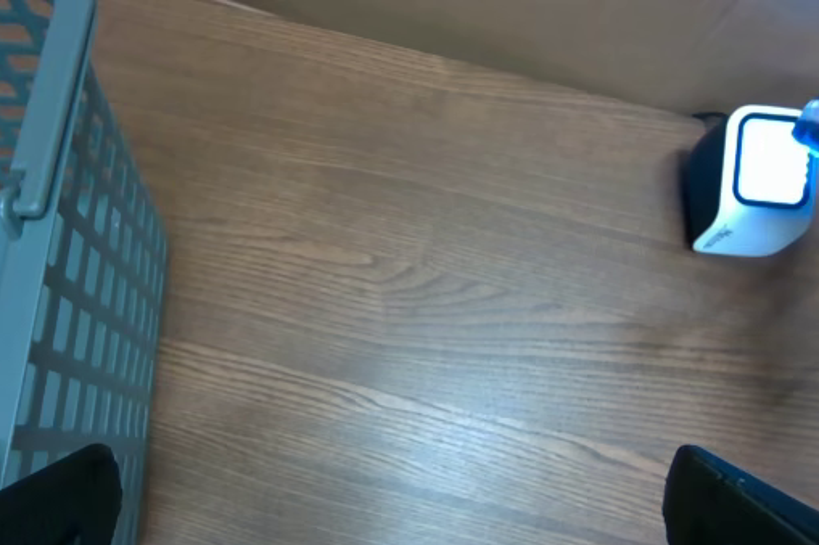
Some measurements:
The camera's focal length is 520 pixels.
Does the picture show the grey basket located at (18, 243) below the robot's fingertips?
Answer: no
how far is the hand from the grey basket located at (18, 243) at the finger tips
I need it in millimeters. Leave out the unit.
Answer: 192
